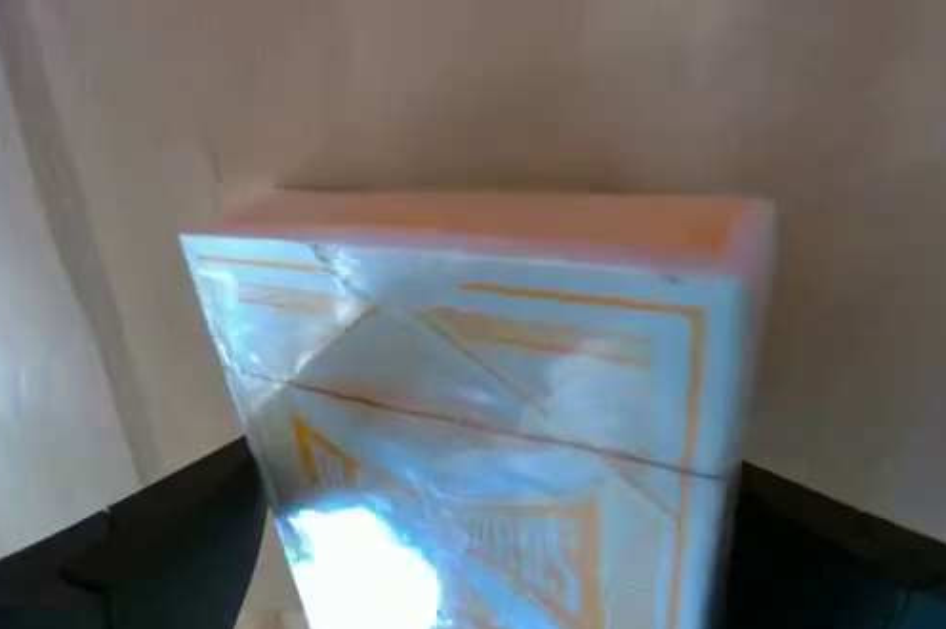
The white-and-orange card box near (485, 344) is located 4.5 cm from the end effector's fingertips.
